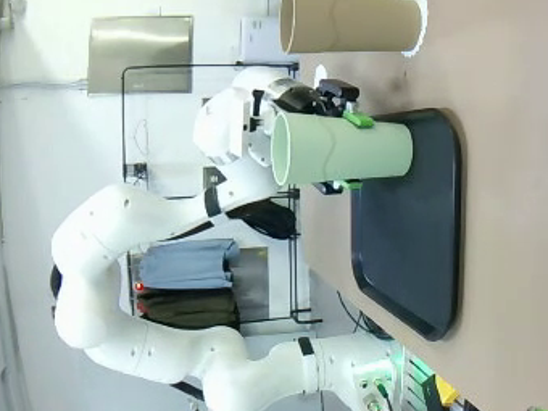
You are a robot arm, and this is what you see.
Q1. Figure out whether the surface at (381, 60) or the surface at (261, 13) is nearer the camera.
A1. the surface at (381, 60)

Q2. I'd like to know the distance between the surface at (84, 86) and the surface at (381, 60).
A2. 3.89 m

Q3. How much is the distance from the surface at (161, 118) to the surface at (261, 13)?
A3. 1.12 m

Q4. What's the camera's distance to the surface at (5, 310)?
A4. 4.16 m

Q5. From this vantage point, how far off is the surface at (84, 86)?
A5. 4.26 m

